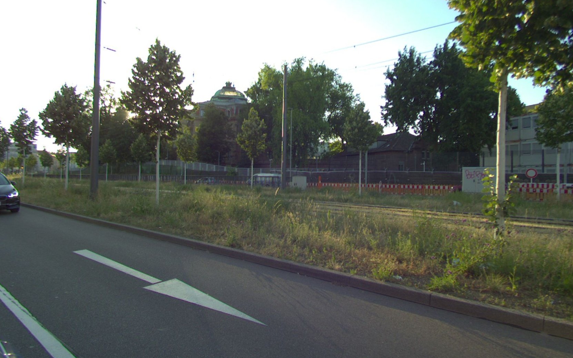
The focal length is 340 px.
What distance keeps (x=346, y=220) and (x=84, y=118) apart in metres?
18.2

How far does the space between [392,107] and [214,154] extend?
42.6 meters

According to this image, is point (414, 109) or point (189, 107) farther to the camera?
point (414, 109)

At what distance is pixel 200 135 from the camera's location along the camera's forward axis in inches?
2916

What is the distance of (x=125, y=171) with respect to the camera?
77.9m

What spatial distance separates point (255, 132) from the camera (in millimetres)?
27774

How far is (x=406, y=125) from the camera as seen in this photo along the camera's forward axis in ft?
131

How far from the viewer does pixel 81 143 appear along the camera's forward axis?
19372 mm

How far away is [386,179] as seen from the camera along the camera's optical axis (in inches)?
1483

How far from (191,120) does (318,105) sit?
4879 centimetres

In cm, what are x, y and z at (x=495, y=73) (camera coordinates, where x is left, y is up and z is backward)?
(-313, 155, -527)

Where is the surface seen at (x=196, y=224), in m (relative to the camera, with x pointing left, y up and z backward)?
(2.41, -1.18, -9.16)

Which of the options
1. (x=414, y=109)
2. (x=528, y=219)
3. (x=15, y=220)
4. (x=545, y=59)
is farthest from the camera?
(x=414, y=109)

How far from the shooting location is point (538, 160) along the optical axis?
37906 millimetres

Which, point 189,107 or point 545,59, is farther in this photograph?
point 189,107

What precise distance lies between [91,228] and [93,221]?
0.81m

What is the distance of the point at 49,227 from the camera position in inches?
369

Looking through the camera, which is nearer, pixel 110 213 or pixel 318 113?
pixel 110 213

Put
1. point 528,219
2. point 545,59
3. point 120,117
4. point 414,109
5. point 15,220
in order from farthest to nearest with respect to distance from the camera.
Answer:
point 120,117, point 414,109, point 528,219, point 15,220, point 545,59

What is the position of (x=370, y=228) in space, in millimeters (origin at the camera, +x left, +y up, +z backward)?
(-2124, -1206, -8823)

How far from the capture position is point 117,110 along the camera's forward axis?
2925 inches

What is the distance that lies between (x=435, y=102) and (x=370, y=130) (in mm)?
19209

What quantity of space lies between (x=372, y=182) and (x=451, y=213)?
80.3 feet
